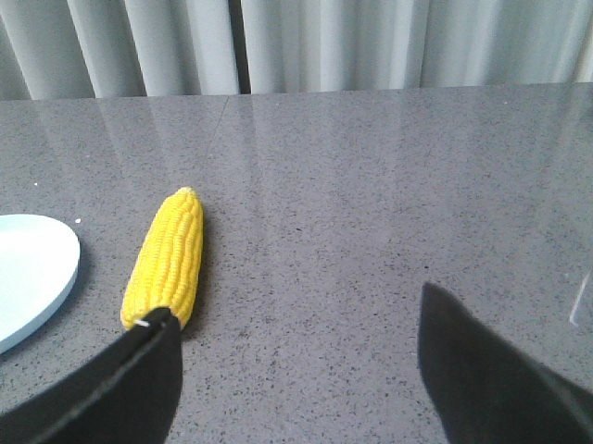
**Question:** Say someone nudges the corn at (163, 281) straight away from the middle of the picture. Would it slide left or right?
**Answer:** Left

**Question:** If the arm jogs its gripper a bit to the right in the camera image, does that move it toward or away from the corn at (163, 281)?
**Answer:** Away from

